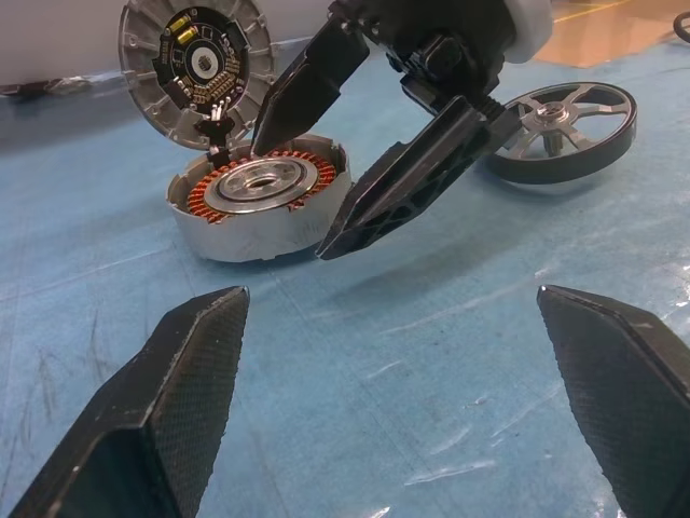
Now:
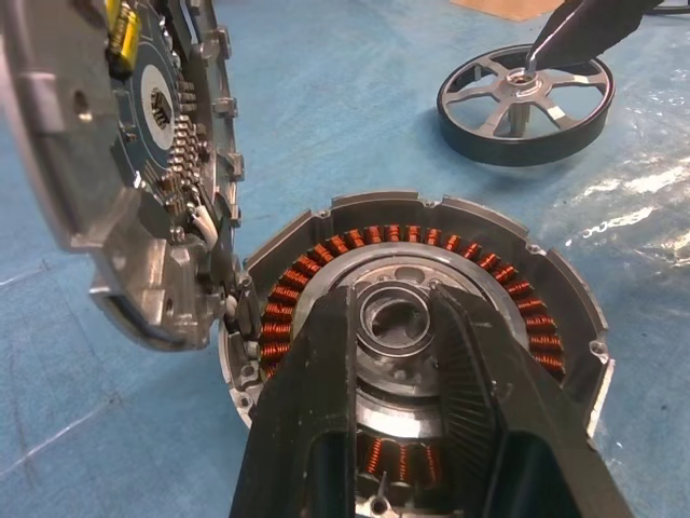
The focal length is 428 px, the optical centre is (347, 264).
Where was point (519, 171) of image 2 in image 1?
[545, 188]
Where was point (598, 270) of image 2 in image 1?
[594, 262]
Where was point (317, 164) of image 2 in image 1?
hidden
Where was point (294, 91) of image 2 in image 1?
[363, 131]
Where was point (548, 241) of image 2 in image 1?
[556, 240]
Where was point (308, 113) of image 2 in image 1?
[370, 147]
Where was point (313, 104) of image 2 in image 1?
[375, 140]
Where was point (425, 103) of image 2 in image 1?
hidden
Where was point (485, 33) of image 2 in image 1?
[542, 80]
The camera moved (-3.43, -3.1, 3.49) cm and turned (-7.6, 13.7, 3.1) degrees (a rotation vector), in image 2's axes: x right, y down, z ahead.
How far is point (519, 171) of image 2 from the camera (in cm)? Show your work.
Same point in image 1: (545, 188)
Lens distortion: small
Without the rotation = (545, 188) rotated by (7.6, -13.7, -3.1) degrees = (430, 128)
Disparity in x = 430 − 519 = -89 px
Pixels from centre = 430 − 347 = 83 px
Depth = (focal length × move right − pixels from centre × move ahead) ÷ disparity = (428 × (-3.43) − 83 × 3.49) ÷ (-89) = (-1468.04 − 289.67) ÷ (-89) = -1757.71 ÷ (-89) = 19.7 cm
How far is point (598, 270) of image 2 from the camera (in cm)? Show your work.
Same point in image 1: (594, 262)
Lens distortion: small
Without the rotation = (594, 262) rotated by (7.6, -13.7, -3.1) degrees = (472, 198)
Disparity in x = 472 − 598 = -126 px
Pixels from centre = 472 − 347 = 125 px
Depth = (focal length × move right − pixels from centre × move ahead) ÷ disparity = (428 × (-3.43) − 125 × 3.49) ÷ (-126) = (-1468.04 − 436.25) ÷ (-126) = -1904.29 ÷ (-126) = 15.1 cm
